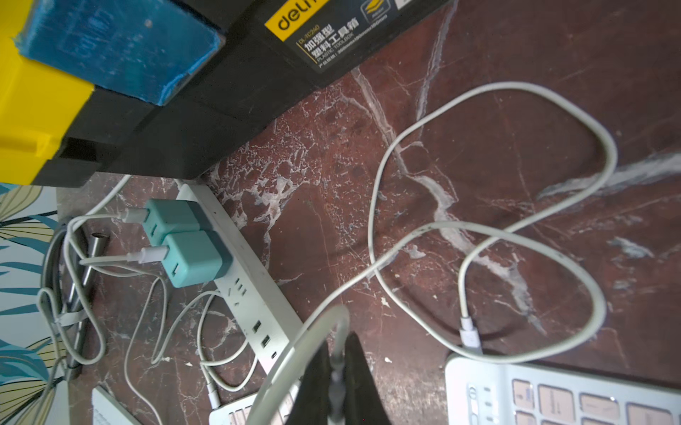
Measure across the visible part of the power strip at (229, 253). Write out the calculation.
Real size: about 19.2 cm
Edges: (191, 185), (284, 348)
Size in the image = sqrt((284 - 191)^2 + (348 - 185)^2) = 188 px
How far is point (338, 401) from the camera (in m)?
0.07
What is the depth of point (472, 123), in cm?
15.7
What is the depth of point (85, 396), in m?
0.46
